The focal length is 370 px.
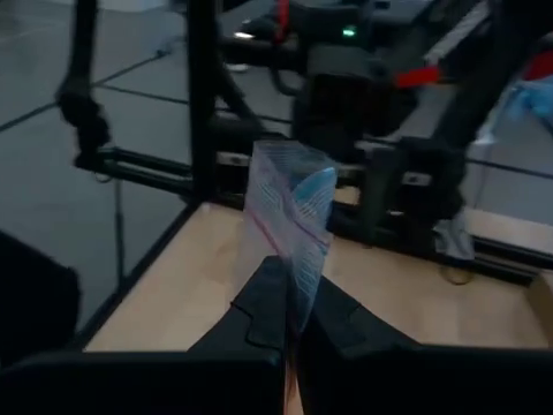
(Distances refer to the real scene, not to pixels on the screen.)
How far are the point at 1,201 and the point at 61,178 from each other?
0.981 feet

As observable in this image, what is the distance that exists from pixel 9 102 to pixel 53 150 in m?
0.834

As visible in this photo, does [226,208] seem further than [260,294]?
Yes

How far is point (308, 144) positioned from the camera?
0.302 m

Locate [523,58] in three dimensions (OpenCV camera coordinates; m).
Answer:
(0.287, -0.174, 0.455)

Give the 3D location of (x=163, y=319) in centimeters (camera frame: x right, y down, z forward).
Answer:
(-14.4, 14.2, 45.9)

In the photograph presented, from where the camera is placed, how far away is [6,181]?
1800mm

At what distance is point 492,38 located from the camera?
44.0 centimetres

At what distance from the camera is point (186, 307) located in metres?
0.478

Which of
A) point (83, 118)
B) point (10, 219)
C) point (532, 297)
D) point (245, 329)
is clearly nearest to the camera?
point (245, 329)

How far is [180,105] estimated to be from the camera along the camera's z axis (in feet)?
9.109

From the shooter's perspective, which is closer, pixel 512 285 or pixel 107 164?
pixel 512 285

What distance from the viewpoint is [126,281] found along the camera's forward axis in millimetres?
497

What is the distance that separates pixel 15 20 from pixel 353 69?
18.298 feet

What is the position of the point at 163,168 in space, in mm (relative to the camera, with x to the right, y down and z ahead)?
(-223, -75, 714)

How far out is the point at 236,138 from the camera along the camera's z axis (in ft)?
0.961

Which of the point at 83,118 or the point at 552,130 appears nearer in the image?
the point at 83,118

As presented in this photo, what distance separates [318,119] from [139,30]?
477.4cm

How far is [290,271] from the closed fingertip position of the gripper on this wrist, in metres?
0.019

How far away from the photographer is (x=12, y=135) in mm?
2164

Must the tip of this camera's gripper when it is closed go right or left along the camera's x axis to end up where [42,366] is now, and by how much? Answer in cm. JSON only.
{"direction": "left", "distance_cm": 2.4}

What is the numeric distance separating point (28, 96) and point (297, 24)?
300.6 centimetres

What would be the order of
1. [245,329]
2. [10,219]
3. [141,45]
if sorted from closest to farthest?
[245,329], [10,219], [141,45]

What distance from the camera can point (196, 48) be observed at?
20.19 inches

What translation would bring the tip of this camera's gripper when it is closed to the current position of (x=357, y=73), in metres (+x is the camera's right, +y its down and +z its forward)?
(0.055, -0.115, 0.162)

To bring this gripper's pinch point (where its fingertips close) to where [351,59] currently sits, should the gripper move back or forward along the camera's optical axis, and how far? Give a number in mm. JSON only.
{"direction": "forward", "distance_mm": 168}

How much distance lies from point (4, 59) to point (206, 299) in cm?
386.8
